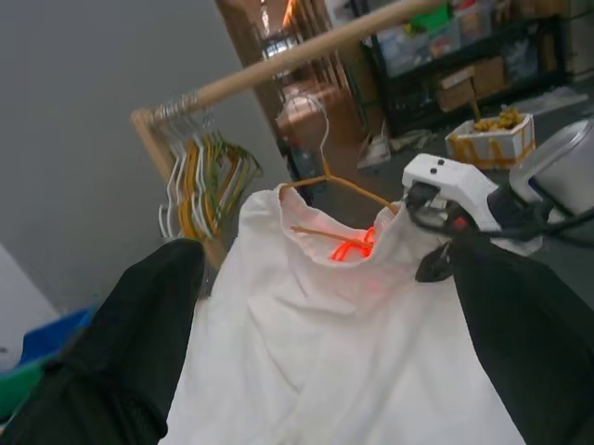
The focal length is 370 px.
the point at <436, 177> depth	323 mm
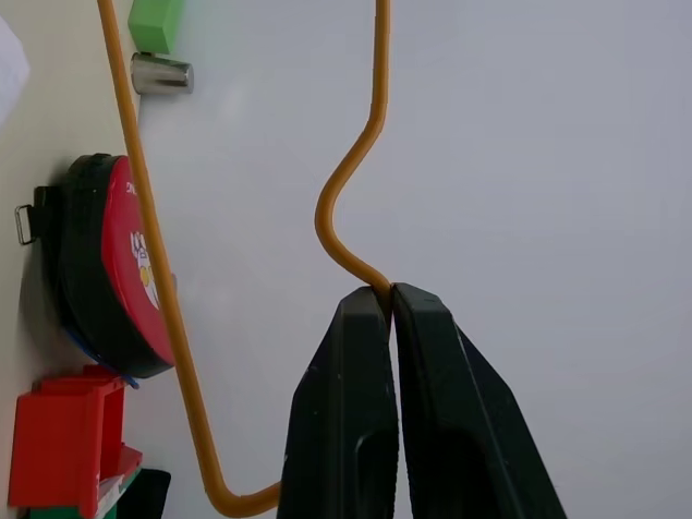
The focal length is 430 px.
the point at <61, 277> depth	370 mm
